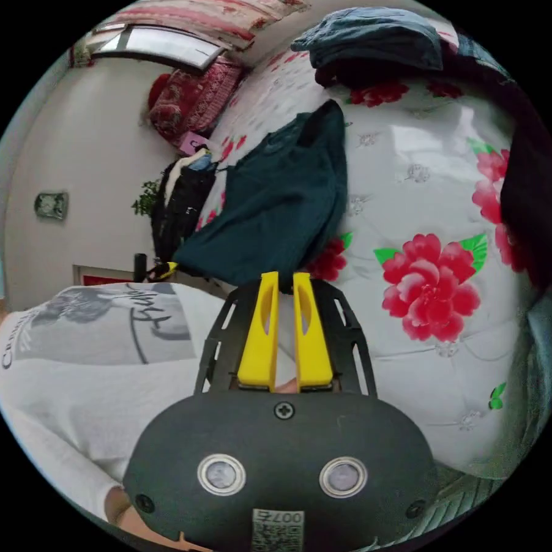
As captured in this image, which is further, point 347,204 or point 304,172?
point 304,172

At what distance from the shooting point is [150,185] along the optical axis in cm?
114.5

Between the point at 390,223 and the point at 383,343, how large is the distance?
0.158 metres

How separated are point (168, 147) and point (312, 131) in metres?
1.903

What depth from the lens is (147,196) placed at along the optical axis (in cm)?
111.9

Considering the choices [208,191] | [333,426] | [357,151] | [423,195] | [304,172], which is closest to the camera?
[333,426]

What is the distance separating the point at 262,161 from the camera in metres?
0.420

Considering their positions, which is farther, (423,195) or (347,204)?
(347,204)

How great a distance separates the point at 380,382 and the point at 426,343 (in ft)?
0.256

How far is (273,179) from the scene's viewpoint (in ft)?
1.202

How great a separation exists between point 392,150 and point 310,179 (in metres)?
0.157

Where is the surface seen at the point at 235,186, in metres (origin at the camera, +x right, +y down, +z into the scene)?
(-0.124, -0.276, 0.483)

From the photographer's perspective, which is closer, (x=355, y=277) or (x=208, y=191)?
(x=355, y=277)

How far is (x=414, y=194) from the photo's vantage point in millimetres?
171

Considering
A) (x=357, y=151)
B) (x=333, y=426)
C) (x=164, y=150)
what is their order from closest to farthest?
(x=333, y=426) < (x=357, y=151) < (x=164, y=150)

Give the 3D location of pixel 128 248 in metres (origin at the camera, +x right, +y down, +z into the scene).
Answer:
(-1.668, -0.310, 1.510)

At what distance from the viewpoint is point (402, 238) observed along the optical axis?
183 millimetres

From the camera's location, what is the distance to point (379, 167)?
20.7 cm

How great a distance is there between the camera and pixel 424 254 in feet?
0.530

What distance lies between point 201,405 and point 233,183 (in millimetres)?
582

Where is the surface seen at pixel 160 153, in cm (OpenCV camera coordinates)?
(-122.1, -128.5, 129.1)

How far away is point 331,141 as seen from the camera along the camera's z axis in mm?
261

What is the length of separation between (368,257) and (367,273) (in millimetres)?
22
